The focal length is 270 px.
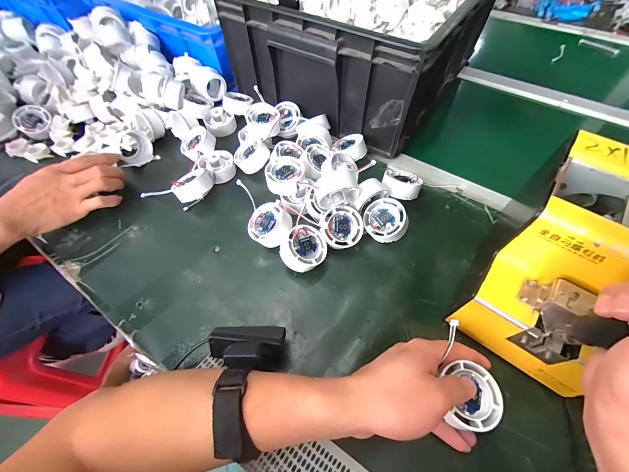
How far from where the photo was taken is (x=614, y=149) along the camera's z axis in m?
0.242

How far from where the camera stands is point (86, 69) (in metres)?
0.494

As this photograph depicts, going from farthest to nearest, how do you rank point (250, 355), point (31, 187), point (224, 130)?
point (224, 130), point (31, 187), point (250, 355)

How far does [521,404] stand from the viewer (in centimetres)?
26.9

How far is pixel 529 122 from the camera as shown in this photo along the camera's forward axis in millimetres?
945

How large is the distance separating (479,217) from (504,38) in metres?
0.726

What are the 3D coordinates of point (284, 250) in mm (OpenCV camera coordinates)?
(-37, 17, 340)

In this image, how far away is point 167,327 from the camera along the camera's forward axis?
31.4 centimetres

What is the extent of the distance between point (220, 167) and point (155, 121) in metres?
0.161

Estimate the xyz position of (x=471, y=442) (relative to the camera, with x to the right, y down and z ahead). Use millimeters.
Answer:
(137, 181, 241)

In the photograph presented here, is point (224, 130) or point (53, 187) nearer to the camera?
point (53, 187)

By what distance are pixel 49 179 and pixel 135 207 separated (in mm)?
101

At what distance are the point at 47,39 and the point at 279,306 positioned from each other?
0.803 metres

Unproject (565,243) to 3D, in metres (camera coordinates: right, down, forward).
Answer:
(0.197, 0.006, 0.216)

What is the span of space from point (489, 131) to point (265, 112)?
37.19 inches

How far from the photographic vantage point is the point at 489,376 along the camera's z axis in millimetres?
250

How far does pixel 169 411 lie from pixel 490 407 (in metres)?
0.267

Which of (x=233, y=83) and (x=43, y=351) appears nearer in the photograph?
(x=233, y=83)

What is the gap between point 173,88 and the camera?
1.598 feet

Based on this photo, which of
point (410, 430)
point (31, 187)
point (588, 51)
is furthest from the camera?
point (588, 51)

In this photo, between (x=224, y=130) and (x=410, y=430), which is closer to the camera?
(x=410, y=430)

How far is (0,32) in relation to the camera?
2.115 ft

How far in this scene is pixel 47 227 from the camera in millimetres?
372
